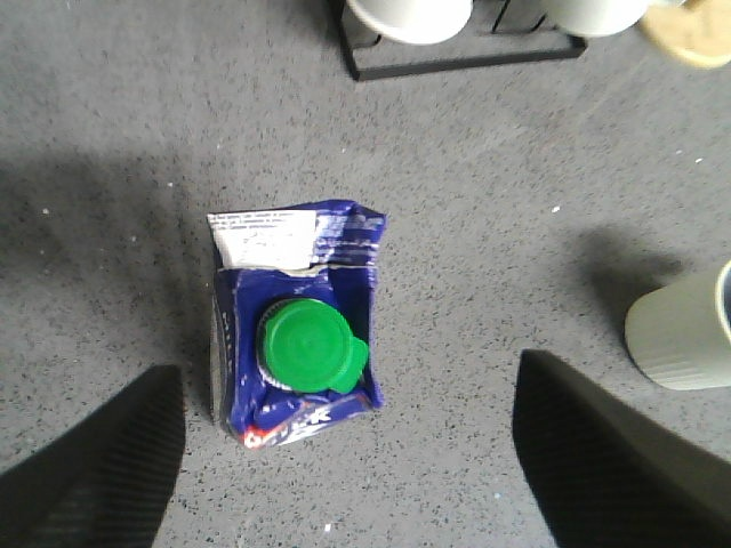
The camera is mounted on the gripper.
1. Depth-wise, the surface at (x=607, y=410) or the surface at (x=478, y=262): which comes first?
the surface at (x=607, y=410)
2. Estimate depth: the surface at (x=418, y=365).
40.6 cm
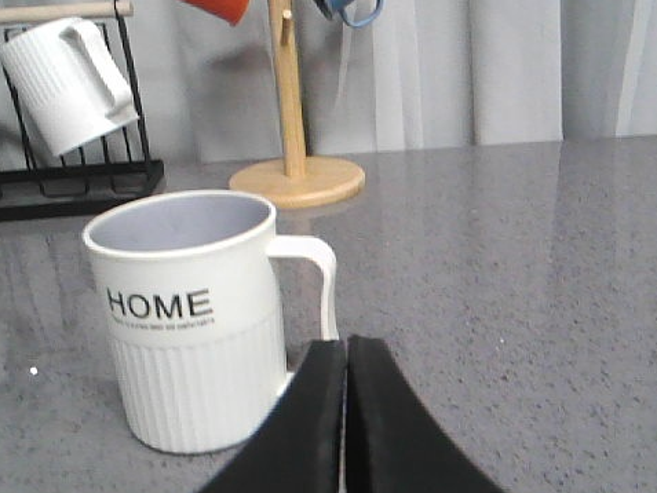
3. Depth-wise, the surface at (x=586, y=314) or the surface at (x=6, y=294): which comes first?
the surface at (x=586, y=314)
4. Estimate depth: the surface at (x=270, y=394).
31.1 cm
